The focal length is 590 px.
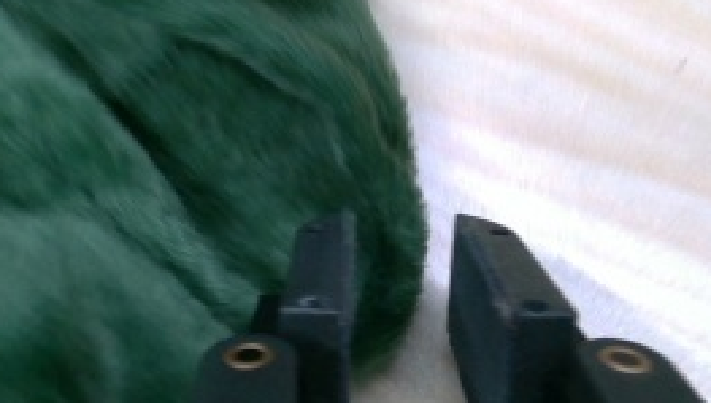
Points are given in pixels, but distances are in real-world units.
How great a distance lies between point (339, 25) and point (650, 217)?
0.249ft

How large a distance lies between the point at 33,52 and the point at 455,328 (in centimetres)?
9.7

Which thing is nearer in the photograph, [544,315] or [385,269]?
[544,315]

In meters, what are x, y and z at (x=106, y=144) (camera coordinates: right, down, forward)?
(-0.045, -0.010, 0.105)

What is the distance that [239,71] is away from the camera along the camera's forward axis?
113 millimetres

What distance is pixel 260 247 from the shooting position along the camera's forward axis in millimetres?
103

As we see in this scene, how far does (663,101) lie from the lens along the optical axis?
0.135m

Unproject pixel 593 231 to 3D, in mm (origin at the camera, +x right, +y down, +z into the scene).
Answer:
(50, 6, 125)

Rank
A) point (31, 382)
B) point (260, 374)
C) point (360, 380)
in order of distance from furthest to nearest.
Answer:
point (360, 380)
point (31, 382)
point (260, 374)

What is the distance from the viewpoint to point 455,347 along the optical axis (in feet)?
0.352

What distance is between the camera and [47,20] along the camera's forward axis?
123mm

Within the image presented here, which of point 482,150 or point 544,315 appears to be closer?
point 544,315

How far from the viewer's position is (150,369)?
9.0 centimetres

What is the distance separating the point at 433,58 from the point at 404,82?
0.033 ft

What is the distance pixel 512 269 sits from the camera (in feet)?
0.267

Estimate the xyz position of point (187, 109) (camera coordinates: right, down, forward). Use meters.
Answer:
(-0.033, -0.018, 0.114)

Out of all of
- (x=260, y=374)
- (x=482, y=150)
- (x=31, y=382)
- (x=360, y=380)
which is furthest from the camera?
(x=482, y=150)

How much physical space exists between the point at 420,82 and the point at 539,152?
0.109 feet

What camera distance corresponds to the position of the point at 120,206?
3.99 inches

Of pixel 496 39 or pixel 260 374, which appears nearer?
pixel 260 374

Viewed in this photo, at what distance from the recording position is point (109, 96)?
0.115 metres

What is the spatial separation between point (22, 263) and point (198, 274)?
2.7 centimetres

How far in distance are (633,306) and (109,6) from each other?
0.405 ft
